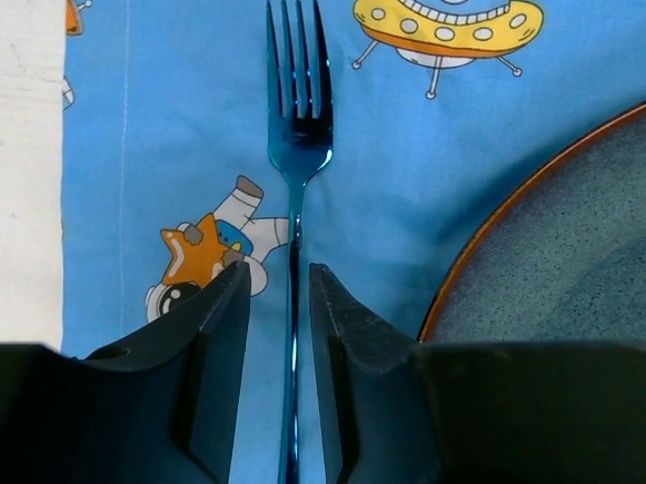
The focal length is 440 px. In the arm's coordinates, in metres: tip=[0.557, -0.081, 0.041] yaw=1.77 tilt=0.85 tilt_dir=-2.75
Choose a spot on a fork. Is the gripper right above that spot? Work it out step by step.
Fork: at (301, 110)
Spot straight below the gripper: (286, 264)
Error right in the image ≈ 0.007 m
Error up in the image ≈ 0.056 m
Image right, in the arm's axes = (cos(yaw), sin(yaw)) = (cos(1.77), sin(1.77)) = (-0.198, 0.980)
Image up, in the arm's axes = (-sin(yaw), cos(yaw)) = (-0.980, -0.198)
Move = error right × image right + error up × image up = 0.007 × (-0.198, 0.980) + 0.056 × (-0.980, -0.198) = (-0.056, -0.004) m
Goal = tip + move = (0.557, -0.081) + (-0.056, -0.004) = (0.501, -0.085) m
Distance to move = √((-0.056)² + (-0.004)²) = 0.056 m
Lined up (within 0.02 m)? 0.056 ≥ 0.02, so no
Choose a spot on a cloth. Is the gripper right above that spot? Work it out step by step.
Cloth: at (540, 28)
Spot straight below the gripper: (286, 264)
Error right in the image ≈ 0.084 m
Error up in the image ≈ 0.078 m
Image right, in the arm's axes = (cos(yaw), sin(yaw)) = (cos(1.77), sin(1.77)) = (-0.198, 0.980)
Image up, in the arm's axes = (-sin(yaw), cos(yaw)) = (-0.980, -0.198)
Move = error right × image right + error up × image up = 0.084 × (-0.198, 0.980) + 0.078 × (-0.980, -0.198) = (-0.093, 0.067) m
Goal = tip + move = (0.557, -0.081) + (-0.093, 0.067) = (0.464, -0.014) m
Distance to move = √((-0.093)² + 0.067²) = 0.115 m
Lined up (within 0.02 m)? 0.115 ≥ 0.02, so no
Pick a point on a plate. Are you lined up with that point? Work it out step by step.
Plate: at (553, 267)
Spot straight below the gripper: (286, 264)
Error right in the image ≈ 0.086 m
Error up in the image ≈ 0.004 m
Image right, in the arm's axes = (cos(yaw), sin(yaw)) = (cos(1.77), sin(1.77)) = (-0.198, 0.980)
Image up, in the arm's axes = (-sin(yaw), cos(yaw)) = (-0.980, -0.198)
Move = error right × image right + error up × image up = 0.086 × (-0.198, 0.980) + 0.004 × (-0.980, -0.198) = (-0.021, 0.083) m
Goal = tip + move = (0.557, -0.081) + (-0.021, 0.083) = (0.536, 0.002) m
Distance to move = √((-0.021)² + 0.083²) = 0.086 m
Lined up (within 0.02 m)? 0.086 ≥ 0.02, so no
